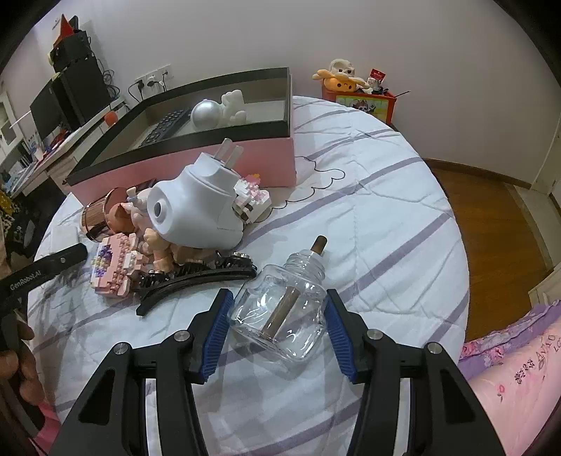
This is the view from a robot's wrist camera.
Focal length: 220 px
Say the depth of pixel [286, 167]. (in cm)

16.4 cm.

What's the range from the camera to pixel [392, 290] in cm?

11.6 cm.

Estimate how far from the lens pixel [341, 293] is. (in cm)

12.1 cm.

